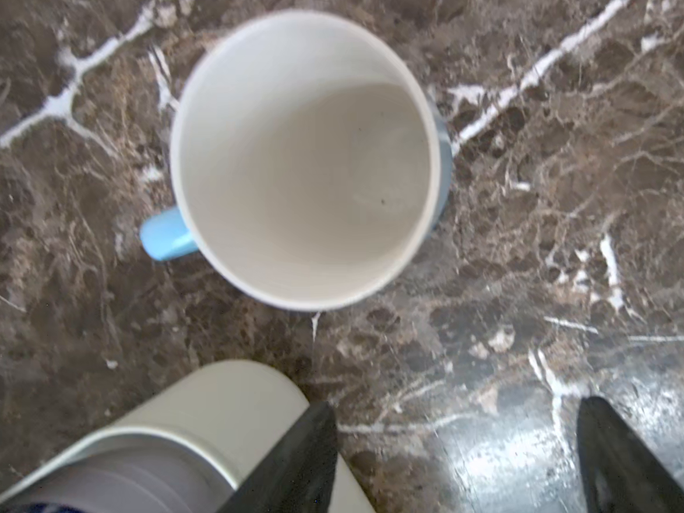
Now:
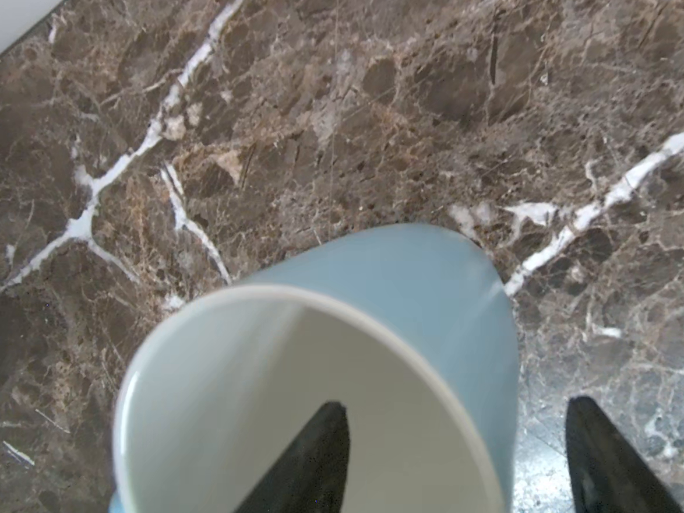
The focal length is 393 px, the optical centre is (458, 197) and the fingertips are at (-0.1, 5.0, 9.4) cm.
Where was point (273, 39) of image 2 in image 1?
out of view
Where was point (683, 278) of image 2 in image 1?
[573, 143]
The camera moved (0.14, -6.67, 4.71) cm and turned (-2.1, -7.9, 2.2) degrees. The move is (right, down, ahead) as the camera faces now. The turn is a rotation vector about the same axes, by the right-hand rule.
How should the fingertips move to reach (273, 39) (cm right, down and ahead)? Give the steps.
In image 1: out of view, so can't triangulate
Depth by eye ≈ 17.5 cm
Right of the camera ≈ -8.3 cm
Down from the camera ≈ -6.6 cm
From the fingertips = (right, down, depth) - fingertips = (-8.3, -6.6, 17.5) - (-0.1, 5.0, 9.4) = (-8.2, -11.6, 8.1) cm
If I closed now, would that point be between the fingertips? no
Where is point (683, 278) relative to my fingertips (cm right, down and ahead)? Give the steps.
In image 1: (573, 143)
Lens distortion: small
Without the rotation = (573, 143) rotated by (2.1, 7.9, -2.2) degrees = (633, 119)
Disparity in y = 119 - 278 = -159 px
Pixels from centre = 119 - 197 = -78 px
Depth = (focal length · move down - pixels from centre · move ahead) / disparity = (393 · (-6.67) - (-78) · 4.71) / (-159) = (-2621.31 - (-367.38)) / (-159) = -2253.93 / (-159) = 14.2 cm
Right of the camera ≈ 8.2 cm
Down from the camera ≈ 2.7 cm
From the fingertips = (right, down, depth) - fingertips = (8.2, 2.7, 14.2) - (-0.1, 5.0, 9.4) = (8.3, -2.3, 4.8) cm
If I closed now, would that point be between the fingertips? no
